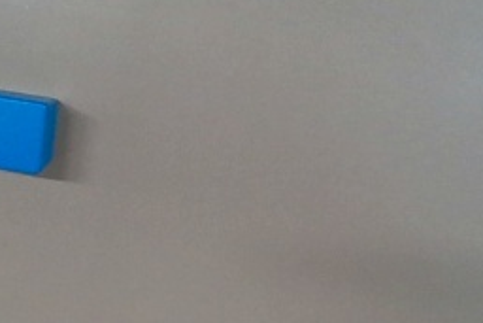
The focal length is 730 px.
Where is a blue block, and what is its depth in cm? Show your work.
Position in the image: (10, 123)
Endpoints: (7, 169), (18, 94)
Size in pixels = √((18 - 7)² + (169 - 94)²) = 76 px
Real size ≈ 5.0 cm
Distance from the camera = focal length · real size / size in pixels = 730 · 5.0 / 76 = 48.0 cm
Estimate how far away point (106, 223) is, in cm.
55.9
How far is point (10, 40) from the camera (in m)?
0.526
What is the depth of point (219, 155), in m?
0.545
